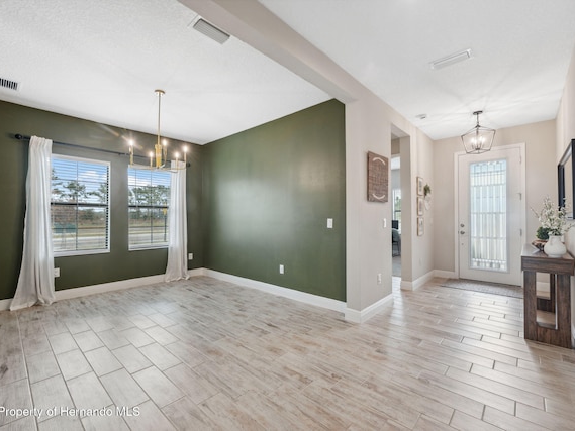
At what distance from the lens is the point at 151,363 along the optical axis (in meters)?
2.35

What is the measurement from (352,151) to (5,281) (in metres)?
4.87

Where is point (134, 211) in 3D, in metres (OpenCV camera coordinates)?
(-2.77, -0.07, 4.99)

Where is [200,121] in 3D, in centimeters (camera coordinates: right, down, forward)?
(-144, -155, 457)

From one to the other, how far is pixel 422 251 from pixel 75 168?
238 inches

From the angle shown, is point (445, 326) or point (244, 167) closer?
point (445, 326)

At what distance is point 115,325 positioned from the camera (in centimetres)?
315

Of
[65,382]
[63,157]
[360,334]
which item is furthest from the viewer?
[63,157]

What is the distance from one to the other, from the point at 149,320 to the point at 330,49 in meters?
3.55

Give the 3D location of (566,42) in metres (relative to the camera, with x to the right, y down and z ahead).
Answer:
(2.47, -1.53, 2.56)

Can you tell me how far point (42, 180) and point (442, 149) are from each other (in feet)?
22.4

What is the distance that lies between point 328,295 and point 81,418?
283 centimetres

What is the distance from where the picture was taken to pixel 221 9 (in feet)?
5.99

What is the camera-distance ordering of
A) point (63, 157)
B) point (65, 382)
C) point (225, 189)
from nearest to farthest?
point (65, 382) → point (63, 157) → point (225, 189)

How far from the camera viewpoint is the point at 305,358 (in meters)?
2.46

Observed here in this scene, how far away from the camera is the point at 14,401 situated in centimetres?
186

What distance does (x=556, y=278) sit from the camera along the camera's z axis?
9.03ft

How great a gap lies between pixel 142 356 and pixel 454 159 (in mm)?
5924

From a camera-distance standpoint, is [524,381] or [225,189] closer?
[524,381]

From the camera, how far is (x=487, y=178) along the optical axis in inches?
205

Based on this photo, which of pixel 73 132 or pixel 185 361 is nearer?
pixel 185 361

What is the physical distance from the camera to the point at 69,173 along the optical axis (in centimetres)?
429

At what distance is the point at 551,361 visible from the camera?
2.44 meters
